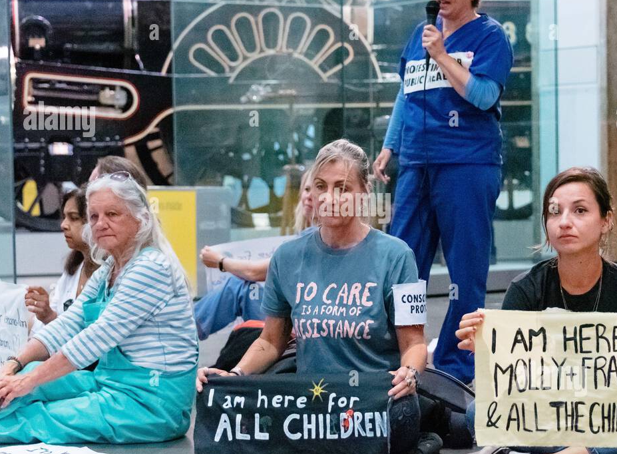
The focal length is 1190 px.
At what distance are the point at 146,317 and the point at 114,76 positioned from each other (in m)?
6.61

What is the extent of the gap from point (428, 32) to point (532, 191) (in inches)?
188

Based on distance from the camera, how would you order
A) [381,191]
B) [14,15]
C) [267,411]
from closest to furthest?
[267,411] < [381,191] < [14,15]

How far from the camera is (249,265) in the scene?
5.37m

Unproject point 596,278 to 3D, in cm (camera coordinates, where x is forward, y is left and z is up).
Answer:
(380, -93, -17)

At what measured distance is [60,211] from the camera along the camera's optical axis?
35.1ft

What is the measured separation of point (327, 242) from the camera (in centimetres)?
408

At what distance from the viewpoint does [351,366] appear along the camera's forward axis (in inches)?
157

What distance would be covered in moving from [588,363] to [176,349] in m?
1.62

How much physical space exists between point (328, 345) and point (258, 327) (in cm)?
100

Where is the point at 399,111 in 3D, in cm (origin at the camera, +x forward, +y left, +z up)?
(532, -41, 52)

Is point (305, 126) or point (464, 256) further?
point (305, 126)

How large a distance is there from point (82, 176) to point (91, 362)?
21.8 feet

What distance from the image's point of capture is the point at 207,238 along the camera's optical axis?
29.9 ft

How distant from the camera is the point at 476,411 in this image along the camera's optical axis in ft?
11.7

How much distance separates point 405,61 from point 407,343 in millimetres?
1716

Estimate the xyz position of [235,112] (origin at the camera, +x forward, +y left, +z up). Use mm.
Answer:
(9593, 589, 924)

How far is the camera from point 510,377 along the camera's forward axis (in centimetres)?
358

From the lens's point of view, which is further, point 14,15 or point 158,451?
point 14,15

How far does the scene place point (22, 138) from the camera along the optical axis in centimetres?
1066

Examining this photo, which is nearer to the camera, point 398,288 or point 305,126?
point 398,288

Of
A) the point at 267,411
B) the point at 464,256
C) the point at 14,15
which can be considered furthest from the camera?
the point at 14,15

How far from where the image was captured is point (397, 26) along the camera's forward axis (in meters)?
8.26
